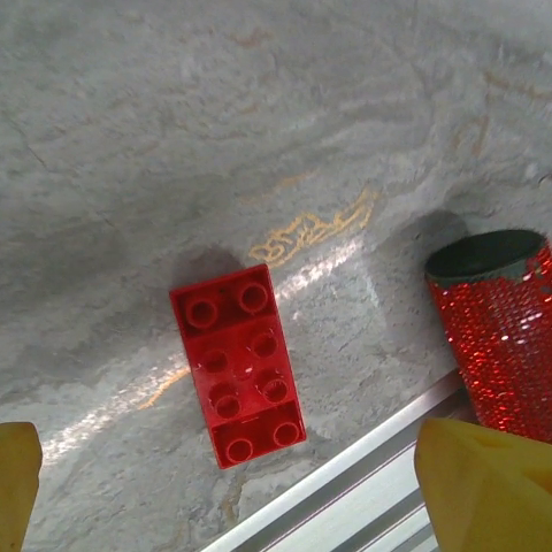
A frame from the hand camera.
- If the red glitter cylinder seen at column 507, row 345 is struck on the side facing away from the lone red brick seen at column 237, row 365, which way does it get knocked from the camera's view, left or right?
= left
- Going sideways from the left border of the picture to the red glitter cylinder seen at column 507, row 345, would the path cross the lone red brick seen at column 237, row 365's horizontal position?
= yes
